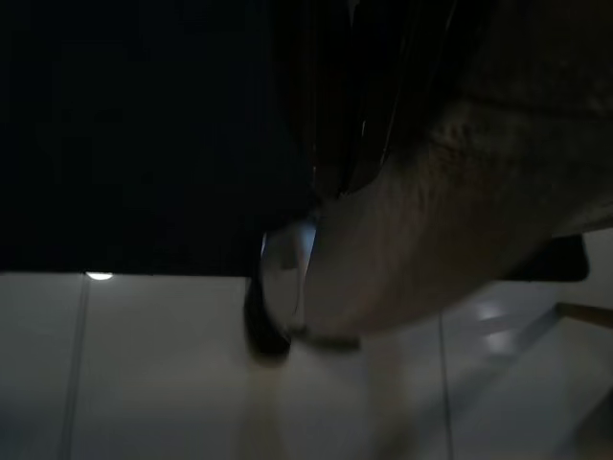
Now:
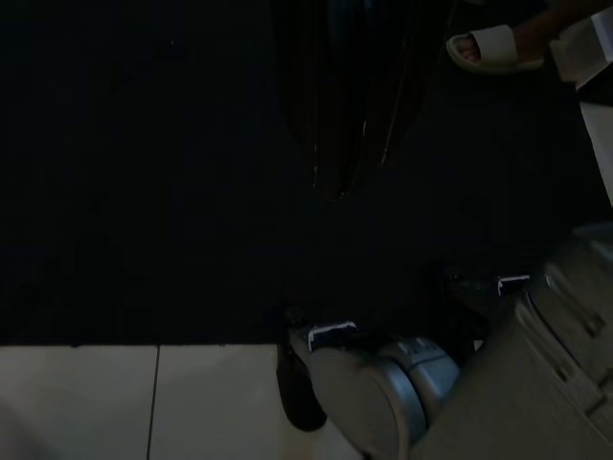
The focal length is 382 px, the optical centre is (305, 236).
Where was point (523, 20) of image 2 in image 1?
out of view
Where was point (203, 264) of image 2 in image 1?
[134, 186]
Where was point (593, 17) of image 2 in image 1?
out of view
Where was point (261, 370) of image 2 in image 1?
[190, 291]
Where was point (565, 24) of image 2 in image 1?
out of view
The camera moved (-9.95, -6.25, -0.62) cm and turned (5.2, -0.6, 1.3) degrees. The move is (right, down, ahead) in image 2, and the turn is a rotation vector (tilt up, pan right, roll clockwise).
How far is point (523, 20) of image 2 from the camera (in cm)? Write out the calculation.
Same point in image 1: out of view, so can't triangulate
Estimated depth ≈ 99.2 cm
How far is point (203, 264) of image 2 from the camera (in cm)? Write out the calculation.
Same point in image 1: (134, 186)
Lens distortion: small
Without the rotation = (134, 186) rotated by (-5.2, 0.6, -1.3) degrees = (139, 225)
Shift in x = 139 − 203 = -64 px
Pixels from centre = 139 − 305 = -166 px
Depth = (focal length × move right − pixels from centre × move ahead) / shift = (382 × (-9.95) − (-166) × (-0.62)) / (-64) = (-3800.9 − 102.92) / (-64) = -3903.82 / (-64) = 61.0 cm
